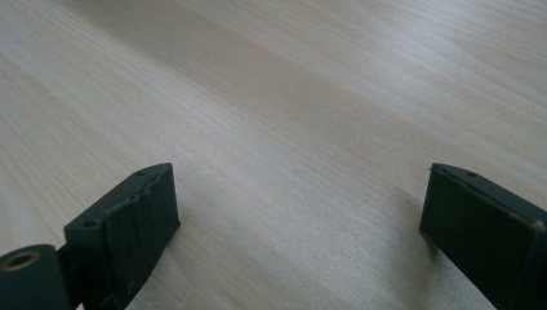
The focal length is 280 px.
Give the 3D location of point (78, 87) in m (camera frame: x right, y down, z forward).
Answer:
(-0.097, -0.033, 0.138)

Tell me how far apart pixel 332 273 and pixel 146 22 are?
0.526ft

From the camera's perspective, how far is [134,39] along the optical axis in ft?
0.50

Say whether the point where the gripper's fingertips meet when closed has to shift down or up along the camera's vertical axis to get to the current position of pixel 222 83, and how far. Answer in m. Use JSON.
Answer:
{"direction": "up", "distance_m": 0.042}

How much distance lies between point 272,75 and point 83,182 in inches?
3.80

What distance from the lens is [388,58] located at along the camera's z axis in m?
0.14

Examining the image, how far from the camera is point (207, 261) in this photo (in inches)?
3.98

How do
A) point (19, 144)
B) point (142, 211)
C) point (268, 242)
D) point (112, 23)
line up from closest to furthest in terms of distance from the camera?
point (142, 211) < point (268, 242) < point (19, 144) < point (112, 23)

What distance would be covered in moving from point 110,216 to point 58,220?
0.07m

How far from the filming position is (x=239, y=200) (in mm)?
111

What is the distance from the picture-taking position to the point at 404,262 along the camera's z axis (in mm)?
100

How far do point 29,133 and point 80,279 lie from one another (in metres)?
0.10

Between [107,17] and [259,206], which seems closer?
[259,206]

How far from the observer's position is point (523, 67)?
13.9cm

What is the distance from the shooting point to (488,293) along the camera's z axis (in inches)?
2.50

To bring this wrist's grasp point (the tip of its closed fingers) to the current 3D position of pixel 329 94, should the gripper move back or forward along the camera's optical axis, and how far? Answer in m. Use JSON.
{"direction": "forward", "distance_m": 0.021}

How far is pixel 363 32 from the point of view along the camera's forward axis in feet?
0.50

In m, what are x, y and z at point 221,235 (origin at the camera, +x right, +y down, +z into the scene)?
(-0.019, 0.030, 0.105)

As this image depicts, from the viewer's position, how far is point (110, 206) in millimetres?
63

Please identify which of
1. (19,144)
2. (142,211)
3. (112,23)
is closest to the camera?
(142,211)

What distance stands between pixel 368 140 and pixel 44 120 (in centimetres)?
14.8

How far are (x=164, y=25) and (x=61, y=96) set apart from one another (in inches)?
2.55

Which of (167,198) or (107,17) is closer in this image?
(167,198)

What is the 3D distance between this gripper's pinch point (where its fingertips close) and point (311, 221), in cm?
2.1

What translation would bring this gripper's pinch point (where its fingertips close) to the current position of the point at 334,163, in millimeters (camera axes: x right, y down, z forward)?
(17, -3, 5)

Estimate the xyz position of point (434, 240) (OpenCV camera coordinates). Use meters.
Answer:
(0.056, 0.030, 0.097)
